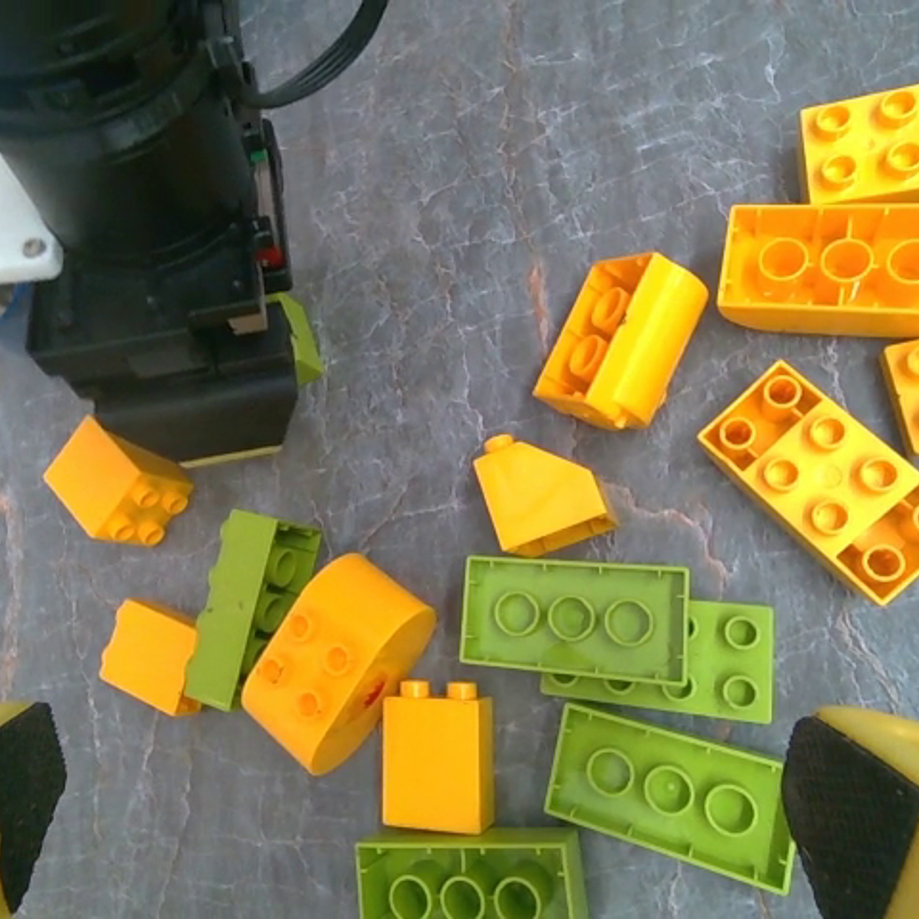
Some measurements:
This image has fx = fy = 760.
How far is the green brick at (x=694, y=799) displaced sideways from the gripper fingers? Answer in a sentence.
Compared with the fingertips, the green brick at (x=694, y=799) sits off to the side by 74 mm right.
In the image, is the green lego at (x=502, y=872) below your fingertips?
Yes.
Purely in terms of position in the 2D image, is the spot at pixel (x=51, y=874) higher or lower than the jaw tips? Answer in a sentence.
In the 2D image, the spot at pixel (x=51, y=874) appears lower than the jaw tips.
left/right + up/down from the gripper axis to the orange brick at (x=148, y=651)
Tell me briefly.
The gripper should go 101 mm left and 111 mm down.
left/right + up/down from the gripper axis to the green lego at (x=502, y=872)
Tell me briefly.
Shift 23 mm right and 124 mm down.
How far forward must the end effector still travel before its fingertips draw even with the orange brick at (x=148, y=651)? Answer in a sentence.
Along the tool axis, the orange brick at (x=148, y=651) sits beyond the tool tip by 146 mm.
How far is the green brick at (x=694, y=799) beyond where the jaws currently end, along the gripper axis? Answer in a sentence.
The remaining forward travel before the fingers are even with the green brick at (x=694, y=799) is 75 mm.
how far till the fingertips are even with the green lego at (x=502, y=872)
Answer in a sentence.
The fingertips would draw even with the green lego at (x=502, y=872) after a forward move of 71 mm.
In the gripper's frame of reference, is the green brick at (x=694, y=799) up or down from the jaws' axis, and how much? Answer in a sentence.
The end-effector-frame vertical offset from the gripper line to the green brick at (x=694, y=799) comes out to 99 mm down.
